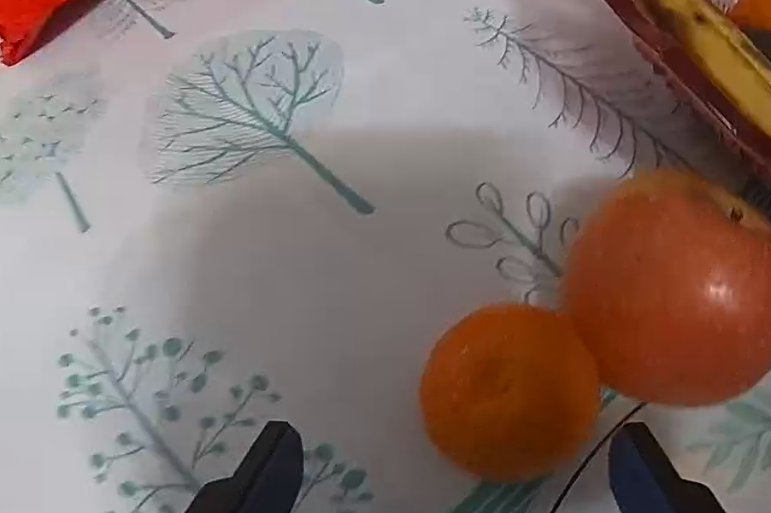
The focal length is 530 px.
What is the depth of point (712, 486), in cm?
14.4
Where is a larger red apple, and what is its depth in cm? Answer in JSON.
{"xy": [684, 290], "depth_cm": 11.3}
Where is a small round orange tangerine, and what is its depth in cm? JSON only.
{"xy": [509, 393], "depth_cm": 11.7}
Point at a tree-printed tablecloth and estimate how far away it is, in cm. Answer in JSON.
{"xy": [128, 196], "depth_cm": 17.3}
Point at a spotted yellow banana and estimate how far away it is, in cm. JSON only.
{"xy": [735, 68], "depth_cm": 13.2}
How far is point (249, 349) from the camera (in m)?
0.153
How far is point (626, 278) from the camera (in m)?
0.120
